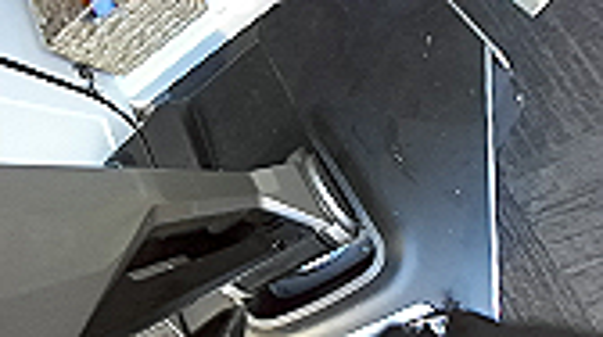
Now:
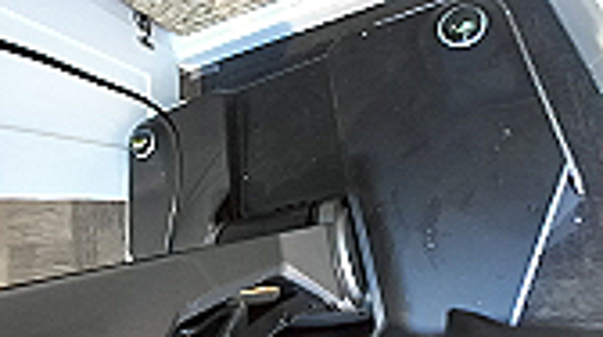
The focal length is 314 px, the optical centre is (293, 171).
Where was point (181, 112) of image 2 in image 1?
[143, 133]
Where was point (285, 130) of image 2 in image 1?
[242, 116]
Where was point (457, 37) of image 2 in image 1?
out of view
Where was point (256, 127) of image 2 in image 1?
[216, 123]
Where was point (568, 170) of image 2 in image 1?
[489, 49]
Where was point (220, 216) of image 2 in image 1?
hidden
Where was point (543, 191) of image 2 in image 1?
[475, 74]
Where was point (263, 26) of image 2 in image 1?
[198, 41]
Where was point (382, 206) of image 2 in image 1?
[346, 143]
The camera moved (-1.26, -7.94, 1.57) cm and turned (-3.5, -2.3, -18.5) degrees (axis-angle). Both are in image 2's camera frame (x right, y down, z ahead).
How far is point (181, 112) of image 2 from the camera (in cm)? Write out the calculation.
In image 1: (143, 133)
Lens distortion: small
With the camera's turn undone = (143, 133) rotated by (3.5, 2.3, 18.5) degrees = (179, 71)
Disparity in y = 71 - 112 = -41 px
Pixels from centre = 71 - 171 = -100 px
Depth = (focal length · move down - pixels from centre · move ahead) / disparity = (314 · (-7.94) - (-100) · 1.57) / (-41) = (-2493.16 - (-157)) / (-41) = -2336.16 / (-41) = 57.0 cm
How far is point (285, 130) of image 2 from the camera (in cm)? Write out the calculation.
In image 1: (242, 116)
Lens distortion: small
With the camera's turn undone = (242, 116) rotated by (3.5, 2.3, 18.5) degrees = (277, 85)
Disparity in y = 85 - 130 = -45 px
Pixels from centre = 85 - 171 = -86 px
Depth = (focal length · move down - pixels from centre · move ahead) / disparity = (314 · (-7.94) - (-86) · 1.57) / (-45) = (-2493.16 - (-135.02)) / (-45) = -2358.14 / (-45) = 52.4 cm
